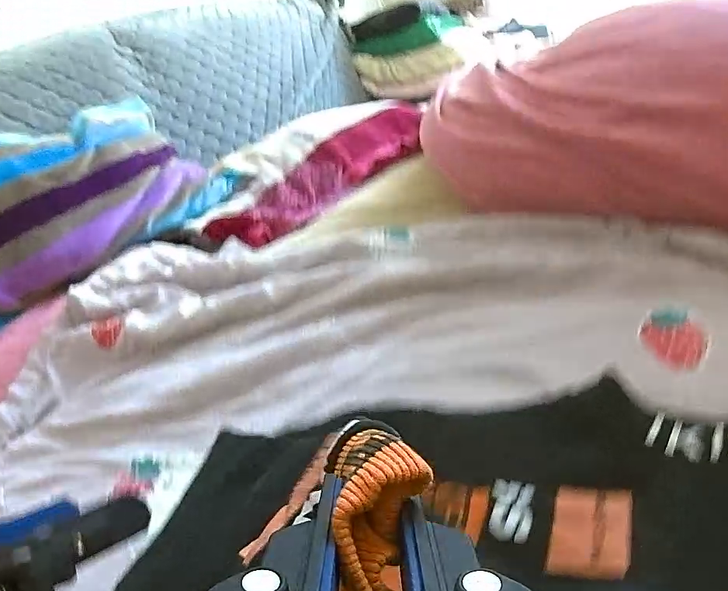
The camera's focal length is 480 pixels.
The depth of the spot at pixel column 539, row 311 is 38cm.
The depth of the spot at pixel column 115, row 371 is 48cm.
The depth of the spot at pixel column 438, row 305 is 42cm.
